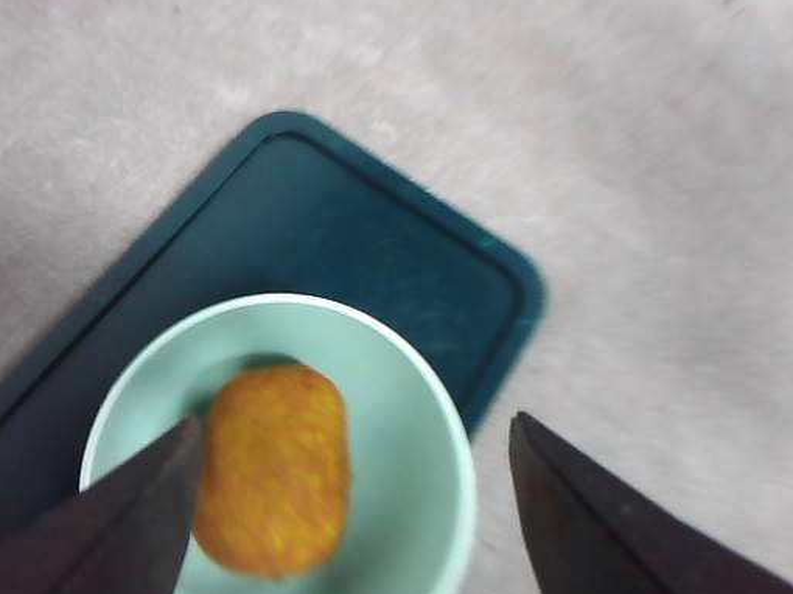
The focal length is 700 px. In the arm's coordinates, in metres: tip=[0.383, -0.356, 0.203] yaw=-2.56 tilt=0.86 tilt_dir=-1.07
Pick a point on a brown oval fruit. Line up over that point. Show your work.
Brown oval fruit: at (272, 470)
Going straight down, the gripper lands at: (330, 538)
Offset right in the picture ≈ -0.020 m
Offset up in the picture ≈ 0.019 m
Picture right, in the arm's axes = (cos(yaw), sin(yaw)) = (cos(-2.56), sin(-2.56)) = (-0.836, -0.549)
Picture up, in the arm's axes = (-sin(yaw), cos(yaw)) = (0.549, -0.836)
Move = offset right * picture right + offset up * picture up = -0.020 * (-0.836, -0.549) + 0.019 * (0.549, -0.836) = (0.027, -0.005) m
New position = tip + move = (0.383, -0.356) + (0.027, -0.005) = (0.410, -0.361) m
Distance to move = sqrt(0.027^2 + (-0.005)^2) = 0.027 m
Already lined up (within 0.02 m)? 0.027 >= 0.02, so no
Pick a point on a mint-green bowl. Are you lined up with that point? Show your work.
Mint-green bowl: at (439, 408)
Going straight down, the gripper lands at: (330, 538)
Offset right in the picture ≈ 0.036 m
Offset up in the picture ≈ 0.040 m
Picture right, in the arm's axes = (cos(yaw), sin(yaw)) = (cos(-2.56), sin(-2.56)) = (-0.836, -0.549)
Picture up, in the arm's axes = (-sin(yaw), cos(yaw)) = (0.549, -0.836)
Move = offset right * picture right + offset up * picture up = 0.036 * (-0.836, -0.549) + 0.040 * (0.549, -0.836) = (-0.008, -0.053) m
New position = tip + move = (0.383, -0.356) + (-0.008, -0.053) = (0.375, -0.409) m
Distance to move = sqrt((-0.008)^2 + (-0.053)^2) = 0.054 m
Lined up (within 0.02 m)? 0.054 >= 0.02, so no
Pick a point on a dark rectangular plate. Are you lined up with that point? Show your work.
Dark rectangular plate: at (317, 220)
Going straight down, the gripper lands at: (330, 538)
Offset right in the picture ≈ -0.006 m
Offset up in the picture ≈ 0.140 m
Picture right, in the arm's axes = (cos(yaw), sin(yaw)) = (cos(-2.56), sin(-2.56)) = (-0.836, -0.549)
Picture up, in the arm's axes = (-sin(yaw), cos(yaw)) = (0.549, -0.836)
Move = offset right * picture right + offset up * picture up = -0.006 * (-0.836, -0.549) + 0.140 * (0.549, -0.836) = (0.082, -0.114) m
New position = tip + move = (0.383, -0.356) + (0.082, -0.114) = (0.465, -0.470) m
Distance to move = sqrt(0.082^2 + (-0.114)^2) = 0.140 m
Lined up (within 0.02 m)? 0.140 >= 0.02, so no
